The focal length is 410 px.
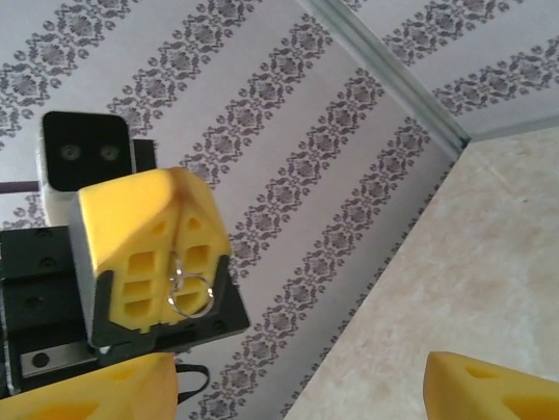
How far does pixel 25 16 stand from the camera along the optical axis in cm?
61.2

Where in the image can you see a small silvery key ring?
[191, 288]

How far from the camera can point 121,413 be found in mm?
67

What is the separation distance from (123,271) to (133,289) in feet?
0.041

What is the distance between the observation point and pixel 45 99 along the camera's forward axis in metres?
0.616

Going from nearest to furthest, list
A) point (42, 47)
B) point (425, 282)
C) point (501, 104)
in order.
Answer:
point (425, 282) → point (42, 47) → point (501, 104)

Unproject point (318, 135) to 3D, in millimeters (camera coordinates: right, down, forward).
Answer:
(71, -133, 736)

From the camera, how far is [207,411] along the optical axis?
68.4cm

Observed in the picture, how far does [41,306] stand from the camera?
0.575 feet

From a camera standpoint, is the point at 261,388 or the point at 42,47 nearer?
the point at 42,47

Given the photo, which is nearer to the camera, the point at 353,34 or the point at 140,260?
the point at 140,260

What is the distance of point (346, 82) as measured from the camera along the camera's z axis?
749 mm

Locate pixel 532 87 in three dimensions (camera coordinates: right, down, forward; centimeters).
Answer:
(37.8, -18.3, 59.2)

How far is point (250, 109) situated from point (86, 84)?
25.4cm

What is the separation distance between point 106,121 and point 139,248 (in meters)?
0.111

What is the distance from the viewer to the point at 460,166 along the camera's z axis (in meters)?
0.705

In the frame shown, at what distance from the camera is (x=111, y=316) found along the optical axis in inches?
5.87

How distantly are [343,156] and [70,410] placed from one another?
707mm
